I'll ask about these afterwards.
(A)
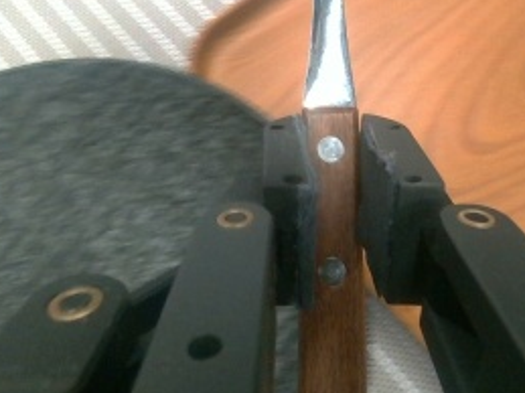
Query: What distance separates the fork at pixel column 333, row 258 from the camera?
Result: 98 millimeters.
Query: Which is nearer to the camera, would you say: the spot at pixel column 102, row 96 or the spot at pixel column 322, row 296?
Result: The spot at pixel column 322, row 296.
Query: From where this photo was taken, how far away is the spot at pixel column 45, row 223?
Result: 177 millimeters.
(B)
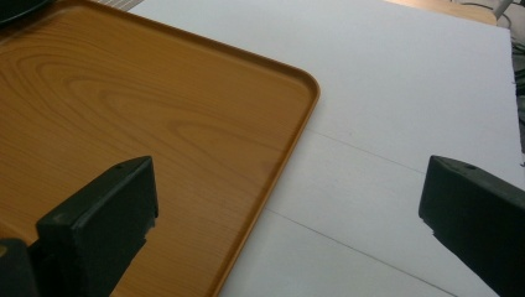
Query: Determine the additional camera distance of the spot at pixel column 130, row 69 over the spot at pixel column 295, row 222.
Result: 88 millimeters.
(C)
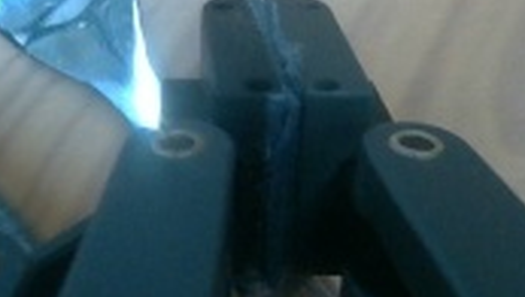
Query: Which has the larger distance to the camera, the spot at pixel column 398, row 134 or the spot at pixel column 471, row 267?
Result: The spot at pixel column 398, row 134.
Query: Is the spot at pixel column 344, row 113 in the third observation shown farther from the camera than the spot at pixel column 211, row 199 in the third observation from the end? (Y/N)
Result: N.
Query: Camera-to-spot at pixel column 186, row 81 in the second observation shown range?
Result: 298 millimeters.
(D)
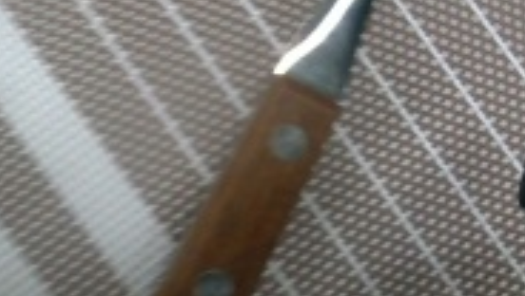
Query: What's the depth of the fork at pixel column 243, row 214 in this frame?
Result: 105 millimeters.
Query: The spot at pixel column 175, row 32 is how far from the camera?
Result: 114 millimeters.
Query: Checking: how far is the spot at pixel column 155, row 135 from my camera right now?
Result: 111 millimeters.
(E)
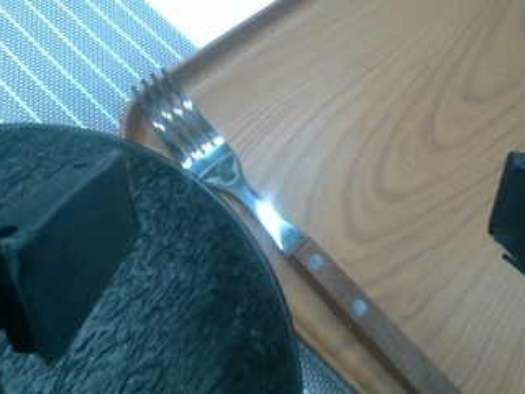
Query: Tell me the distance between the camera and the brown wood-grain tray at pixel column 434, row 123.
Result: 199 millimeters.
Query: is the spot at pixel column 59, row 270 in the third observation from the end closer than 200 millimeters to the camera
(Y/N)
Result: Y.
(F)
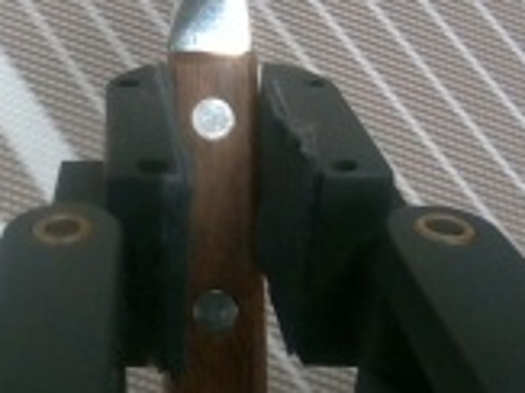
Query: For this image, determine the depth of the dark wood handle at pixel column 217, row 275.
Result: 100 millimeters.
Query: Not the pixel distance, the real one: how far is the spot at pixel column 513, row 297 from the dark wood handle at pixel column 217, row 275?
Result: 41 millimeters.
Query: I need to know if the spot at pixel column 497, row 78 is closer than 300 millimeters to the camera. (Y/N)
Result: Y.
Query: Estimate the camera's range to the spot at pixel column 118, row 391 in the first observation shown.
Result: 65 millimeters.
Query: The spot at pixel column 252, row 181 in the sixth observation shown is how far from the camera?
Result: 103 millimeters.
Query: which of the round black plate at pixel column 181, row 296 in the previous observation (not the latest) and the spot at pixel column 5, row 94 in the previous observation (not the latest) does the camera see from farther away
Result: The spot at pixel column 5, row 94 in the previous observation (not the latest).
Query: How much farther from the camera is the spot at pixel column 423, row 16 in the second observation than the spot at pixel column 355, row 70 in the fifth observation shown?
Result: 197 millimeters.
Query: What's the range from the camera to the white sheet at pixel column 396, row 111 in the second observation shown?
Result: 290 millimeters.
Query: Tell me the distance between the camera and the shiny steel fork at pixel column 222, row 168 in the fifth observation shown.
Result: 173 millimeters.
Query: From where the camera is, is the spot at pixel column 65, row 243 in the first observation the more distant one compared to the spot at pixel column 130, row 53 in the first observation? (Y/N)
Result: N.
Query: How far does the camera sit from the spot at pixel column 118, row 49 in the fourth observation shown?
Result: 111 millimeters.
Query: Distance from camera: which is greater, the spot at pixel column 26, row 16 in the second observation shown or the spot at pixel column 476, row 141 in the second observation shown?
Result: The spot at pixel column 26, row 16 in the second observation shown.
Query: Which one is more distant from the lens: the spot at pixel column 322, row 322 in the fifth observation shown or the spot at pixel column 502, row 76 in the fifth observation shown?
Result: The spot at pixel column 502, row 76 in the fifth observation shown.
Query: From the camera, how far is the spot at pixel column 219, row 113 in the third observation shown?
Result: 84 millimeters.
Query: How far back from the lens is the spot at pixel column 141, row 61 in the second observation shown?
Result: 312 millimeters.
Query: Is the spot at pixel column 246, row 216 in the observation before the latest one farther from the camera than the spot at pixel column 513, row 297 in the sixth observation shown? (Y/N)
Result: Y.
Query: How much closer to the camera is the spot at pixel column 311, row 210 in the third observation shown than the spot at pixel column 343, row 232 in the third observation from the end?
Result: 29 millimeters.
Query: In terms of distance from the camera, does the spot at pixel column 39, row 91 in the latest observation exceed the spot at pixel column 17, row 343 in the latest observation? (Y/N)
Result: Y.
